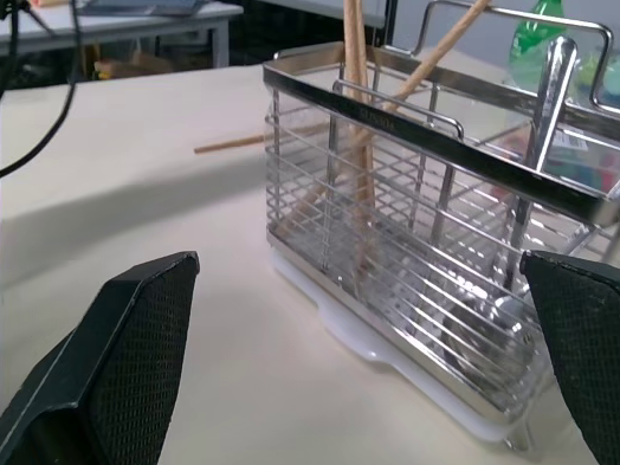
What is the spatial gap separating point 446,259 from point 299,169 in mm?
108

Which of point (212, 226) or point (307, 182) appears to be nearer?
point (307, 182)

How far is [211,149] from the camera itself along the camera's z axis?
1.623 feet

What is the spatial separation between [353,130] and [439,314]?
104mm

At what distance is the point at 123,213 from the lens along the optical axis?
15.23 inches

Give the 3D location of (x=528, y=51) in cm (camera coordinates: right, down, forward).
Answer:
(26.3, -21.8, 56.9)

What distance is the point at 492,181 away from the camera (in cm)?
18.2

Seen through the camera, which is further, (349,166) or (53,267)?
(53,267)

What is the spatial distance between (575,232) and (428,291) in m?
0.082

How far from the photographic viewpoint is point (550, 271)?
92 mm

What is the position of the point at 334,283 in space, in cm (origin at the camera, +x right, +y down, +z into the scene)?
(1.5, 3.2, 29.4)

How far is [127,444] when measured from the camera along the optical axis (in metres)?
0.064

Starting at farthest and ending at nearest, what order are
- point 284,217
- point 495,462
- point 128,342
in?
1. point 284,217
2. point 495,462
3. point 128,342

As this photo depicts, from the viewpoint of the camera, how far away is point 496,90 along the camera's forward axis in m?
0.246

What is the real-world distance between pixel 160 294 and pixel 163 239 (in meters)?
0.296

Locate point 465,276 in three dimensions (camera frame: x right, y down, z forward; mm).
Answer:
(74, 21, 224)

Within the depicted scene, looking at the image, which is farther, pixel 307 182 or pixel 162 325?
pixel 307 182

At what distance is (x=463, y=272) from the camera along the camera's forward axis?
0.736 ft

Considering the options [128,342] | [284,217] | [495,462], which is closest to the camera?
[128,342]

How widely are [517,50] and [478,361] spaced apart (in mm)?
533

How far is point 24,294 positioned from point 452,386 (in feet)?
0.908

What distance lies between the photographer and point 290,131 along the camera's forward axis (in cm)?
28.1

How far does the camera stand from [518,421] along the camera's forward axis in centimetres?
23.0
